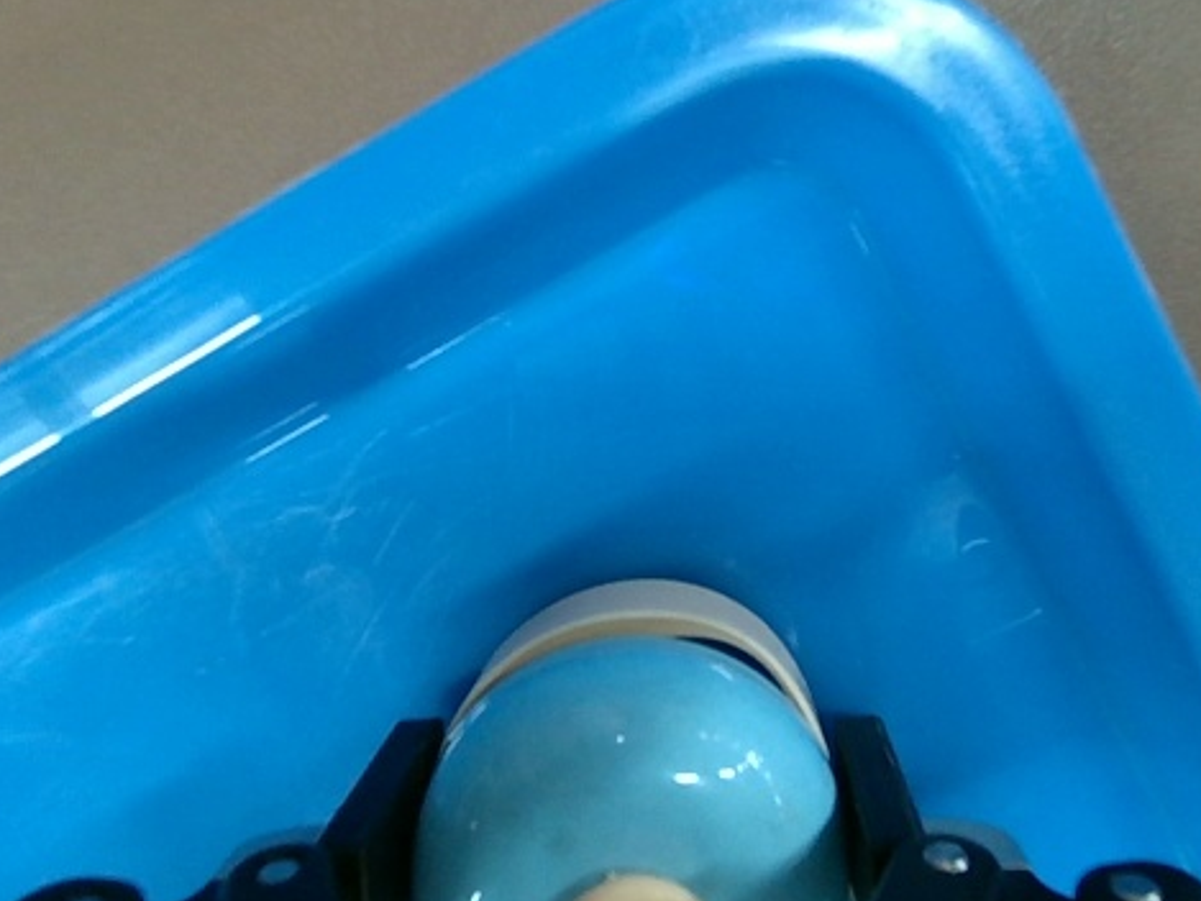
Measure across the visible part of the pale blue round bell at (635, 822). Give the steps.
Physical size ~ 5.3 cm
Edge pixels: (421, 822), (836, 822)
Apparent size = 836 - 421 = 415 px
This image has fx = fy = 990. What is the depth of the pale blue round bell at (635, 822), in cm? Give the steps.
Distance = focal length * physical size / apparent size = 990 * 5.3 / 415 = 12.6 cm
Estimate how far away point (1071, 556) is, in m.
0.140
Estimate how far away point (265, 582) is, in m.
0.154
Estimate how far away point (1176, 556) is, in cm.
12.0
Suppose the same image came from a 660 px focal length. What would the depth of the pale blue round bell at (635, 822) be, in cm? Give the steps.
Distance = focal length * physical size / apparent size = 660 * 5.3 / 415 = 8.4 cm
